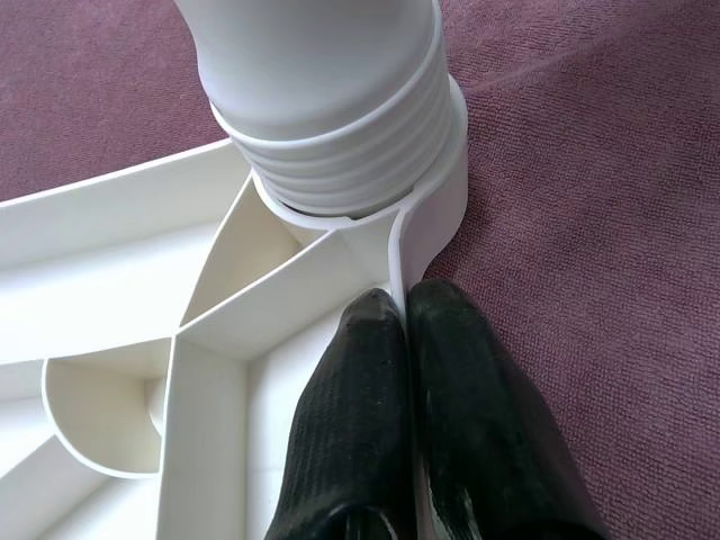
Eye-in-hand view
Q1. The point at 667,322 closer than 20 cm to the lens? Answer yes or no.
A1. yes

Q2. So how far away from us is the point at 516,342 in this picture?
A2. approx. 12.4 cm

Q3. Looking at this photo, what's the depth of the point at 10,183?
A3. approx. 25.1 cm

Q4. What's the range from the camera to the point at 171,502?
A4. approx. 11.4 cm

Q5. Less than 41 cm between the lens and the point at 196,200? Answer yes or no.
A5. yes

